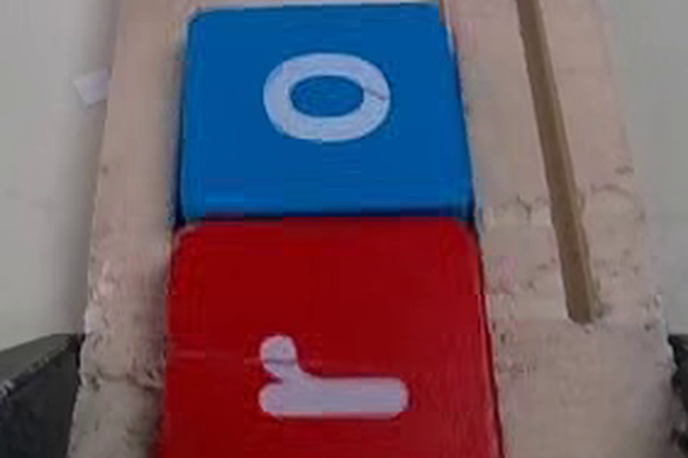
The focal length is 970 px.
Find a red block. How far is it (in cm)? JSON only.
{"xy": [328, 386], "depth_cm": 8.4}
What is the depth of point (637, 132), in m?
0.11
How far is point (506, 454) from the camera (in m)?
0.08
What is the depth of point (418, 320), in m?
0.09
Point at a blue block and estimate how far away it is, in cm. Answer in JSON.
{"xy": [323, 110], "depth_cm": 10.1}
